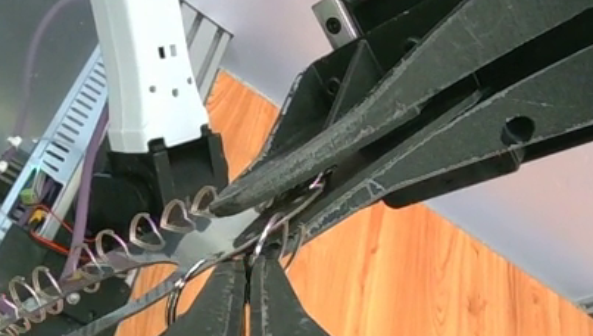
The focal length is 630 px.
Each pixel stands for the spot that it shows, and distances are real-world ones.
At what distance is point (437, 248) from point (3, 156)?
547 millimetres

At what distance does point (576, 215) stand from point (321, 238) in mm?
397

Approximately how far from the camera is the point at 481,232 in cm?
91.9

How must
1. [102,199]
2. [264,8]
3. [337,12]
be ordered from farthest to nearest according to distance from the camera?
1. [264,8]
2. [102,199]
3. [337,12]

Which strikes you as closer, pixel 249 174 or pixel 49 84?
pixel 249 174

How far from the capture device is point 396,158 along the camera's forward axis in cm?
16.8

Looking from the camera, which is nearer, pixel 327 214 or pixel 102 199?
pixel 327 214

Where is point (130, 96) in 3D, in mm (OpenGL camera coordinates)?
(-118, 50, -443)

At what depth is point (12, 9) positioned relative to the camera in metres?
0.60

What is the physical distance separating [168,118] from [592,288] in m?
0.81

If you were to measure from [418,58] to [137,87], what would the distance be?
30.5cm

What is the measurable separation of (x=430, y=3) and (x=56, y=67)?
1.639 feet

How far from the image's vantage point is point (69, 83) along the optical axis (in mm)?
606

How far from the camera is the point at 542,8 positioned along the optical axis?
16.5 centimetres

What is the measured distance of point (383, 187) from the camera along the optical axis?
0.17 metres

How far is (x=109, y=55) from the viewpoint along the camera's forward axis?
0.45 metres

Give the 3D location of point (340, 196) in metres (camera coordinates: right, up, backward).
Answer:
(0.011, -0.008, -0.165)

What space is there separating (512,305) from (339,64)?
2.481 feet

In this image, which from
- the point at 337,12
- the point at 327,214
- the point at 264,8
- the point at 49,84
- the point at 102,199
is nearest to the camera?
the point at 327,214

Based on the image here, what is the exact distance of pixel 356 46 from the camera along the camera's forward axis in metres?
0.20

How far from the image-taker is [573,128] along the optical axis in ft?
0.56

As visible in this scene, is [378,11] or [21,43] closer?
[378,11]

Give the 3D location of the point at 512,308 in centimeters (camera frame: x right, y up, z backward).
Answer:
(29.3, -19.2, -87.4)
